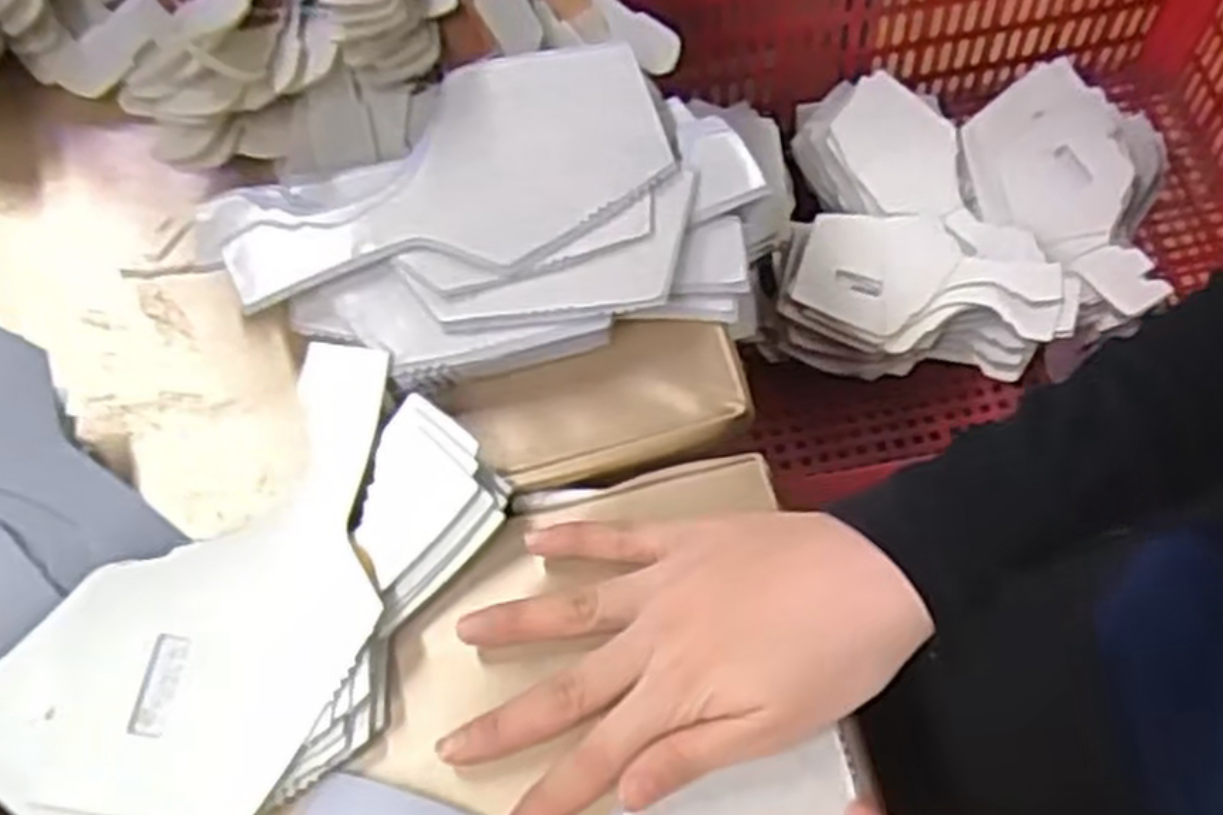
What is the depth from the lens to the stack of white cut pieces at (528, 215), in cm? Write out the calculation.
Edges: (200, 253), (781, 158)
Actual size across the view ≈ 23.9 cm
Size in pixels = √((781 - 200)² + (253 - 158)²) = 589 px
Focal length ≈ 1110 px
Distance from the camera = focal length · actual size / size in pixels = 1110 · 23.9 / 589 = 45.0 cm
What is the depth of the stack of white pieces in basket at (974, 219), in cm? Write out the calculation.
Edges: (777, 281), (1169, 281)
Actual size across the view ≈ 29.6 cm
Size in pixels = 1169 - 777 = 392 px
Distance from the camera = focal length · actual size / size in pixels = 1110 · 29.6 / 392 = 83.8 cm
